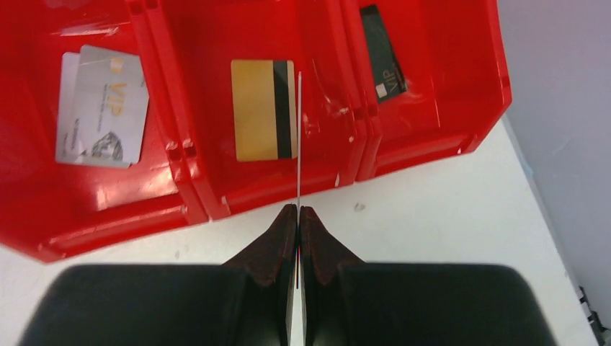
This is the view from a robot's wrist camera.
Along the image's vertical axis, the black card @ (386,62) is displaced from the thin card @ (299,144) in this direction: up.
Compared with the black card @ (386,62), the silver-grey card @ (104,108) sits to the left in the photo.
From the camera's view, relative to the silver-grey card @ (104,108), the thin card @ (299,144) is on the right.
